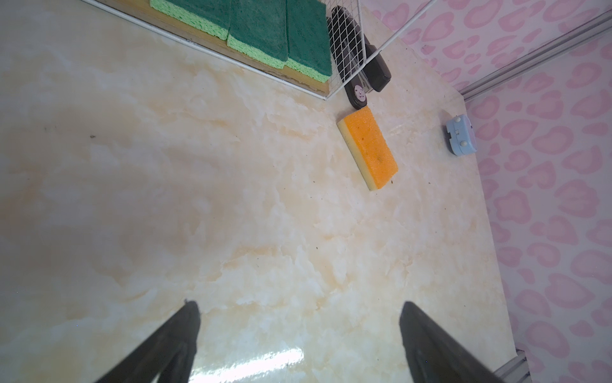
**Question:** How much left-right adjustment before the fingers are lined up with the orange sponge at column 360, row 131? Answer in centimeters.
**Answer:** right: 10.1

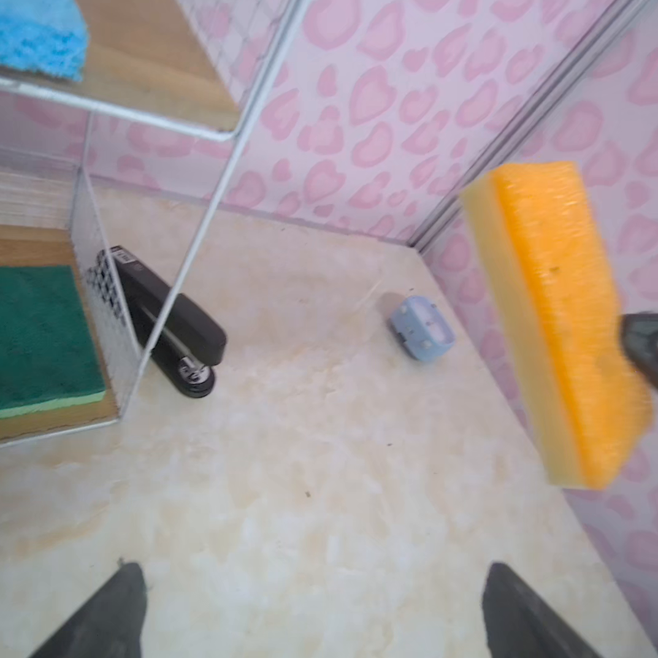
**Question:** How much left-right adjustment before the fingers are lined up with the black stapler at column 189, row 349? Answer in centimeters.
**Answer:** left: 11.0

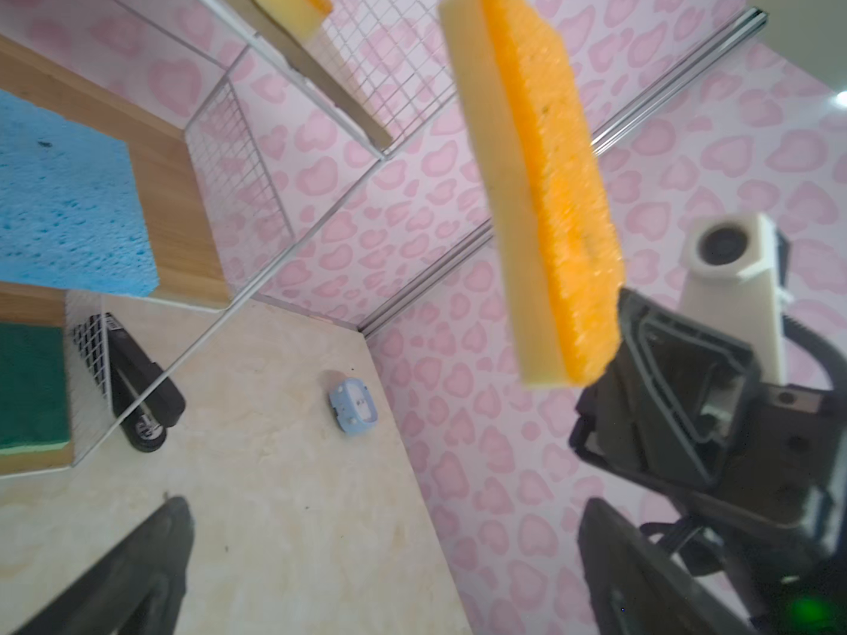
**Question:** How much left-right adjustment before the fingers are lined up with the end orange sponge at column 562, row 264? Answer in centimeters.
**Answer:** right: 5.4

